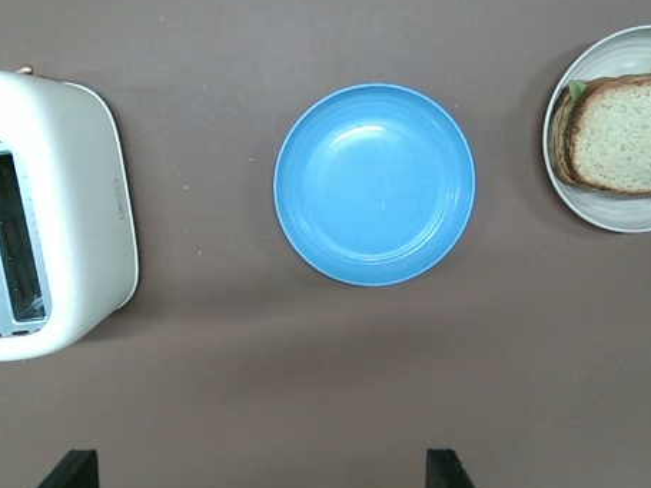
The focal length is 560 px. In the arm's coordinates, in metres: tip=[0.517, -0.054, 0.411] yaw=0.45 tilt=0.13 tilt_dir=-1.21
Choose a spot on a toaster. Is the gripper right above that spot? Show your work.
Toaster: at (3, 162)
Where the gripper would land: (292, 226)
Error right in the image ≈ -0.217 m
Error up in the image ≈ 0.077 m
Image right, in the arm's axes = (cos(yaw), sin(yaw)) = (cos(0.45), sin(0.45)) = (0.900, 0.435)
Image up, in the arm's axes = (-sin(yaw), cos(yaw)) = (-0.435, 0.900)
Move = error right × image right + error up × image up = -0.217 × (0.900, 0.435) + 0.077 × (-0.435, 0.900) = (-0.229, -0.025) m
New position = tip + move = (0.517, -0.054) + (-0.229, -0.025) = (0.288, -0.079) m
Length of the move = √((-0.229)² + (-0.025)²) = 0.230 m
Lined up (within 0.02 m)? 0.230 ≥ 0.02, so no
